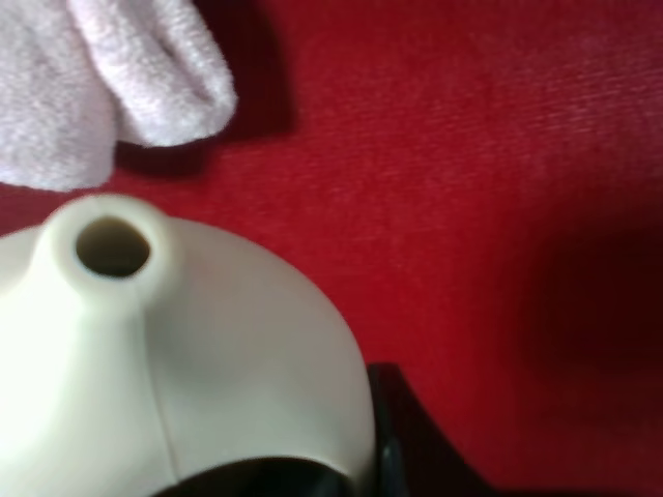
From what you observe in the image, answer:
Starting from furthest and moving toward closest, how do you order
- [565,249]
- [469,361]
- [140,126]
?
[469,361] → [565,249] → [140,126]

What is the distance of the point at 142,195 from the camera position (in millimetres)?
269

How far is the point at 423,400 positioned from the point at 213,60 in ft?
0.534

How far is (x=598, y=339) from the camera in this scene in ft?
0.818

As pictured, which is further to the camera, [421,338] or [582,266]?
[421,338]

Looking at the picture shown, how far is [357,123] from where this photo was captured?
24.1 centimetres

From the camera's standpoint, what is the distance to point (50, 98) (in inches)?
7.72

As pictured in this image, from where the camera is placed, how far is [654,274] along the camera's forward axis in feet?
0.781

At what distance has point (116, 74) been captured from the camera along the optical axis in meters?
0.199

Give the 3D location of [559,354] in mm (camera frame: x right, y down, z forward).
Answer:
(93, 41, 254)

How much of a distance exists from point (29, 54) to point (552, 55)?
171mm

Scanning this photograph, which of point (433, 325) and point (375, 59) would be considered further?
point (433, 325)

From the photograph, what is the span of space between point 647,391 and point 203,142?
205mm

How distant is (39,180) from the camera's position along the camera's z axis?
0.701ft

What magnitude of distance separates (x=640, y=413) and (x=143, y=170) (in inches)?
8.96

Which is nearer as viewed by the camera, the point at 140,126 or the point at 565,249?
the point at 140,126

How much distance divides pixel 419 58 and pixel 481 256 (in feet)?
0.261

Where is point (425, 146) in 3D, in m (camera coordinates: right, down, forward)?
(0.037, -0.041, 0.239)

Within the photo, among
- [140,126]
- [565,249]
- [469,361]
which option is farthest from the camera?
[469,361]

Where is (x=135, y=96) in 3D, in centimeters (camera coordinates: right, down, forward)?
(-6.3, -5.1, 20.4)

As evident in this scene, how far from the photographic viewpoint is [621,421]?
25.8 centimetres

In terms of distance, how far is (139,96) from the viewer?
0.668ft

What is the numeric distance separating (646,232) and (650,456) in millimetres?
96
